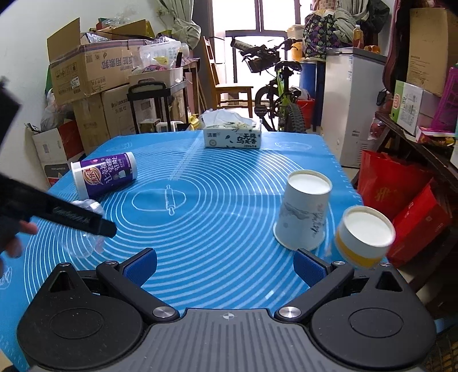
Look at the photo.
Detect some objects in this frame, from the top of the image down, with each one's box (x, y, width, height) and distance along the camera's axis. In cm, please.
1. cardboard box: [47, 18, 100, 87]; 57.5 cm
2. wooden chair: [202, 37, 51, 81]; 181.5 cm
3. bicycle: [231, 39, 74, 94]; 113.0 cm
4. white chest freezer: [321, 48, 65, 120]; 99.8 cm
5. blue barrel: [299, 60, 18, 39]; 177.5 cm
6. cardboard box: [73, 85, 80, 70]; 78.7 cm
7. cardboard box: [32, 120, 52, 66]; 85.5 cm
8. tissue box: [203, 123, 58, 26]; 49.2 cm
9. red paper bag: [358, 151, 75, 69]; 79.5 cm
10. purple cylindrical container: [71, 152, 66, 48]; 32.4 cm
11. white paper cup: [273, 170, 59, 81]; 22.9 cm
12. clear plastic cup: [53, 199, 52, 59]; 26.4 cm
13. white paper cup: [333, 206, 63, 62]; 14.7 cm

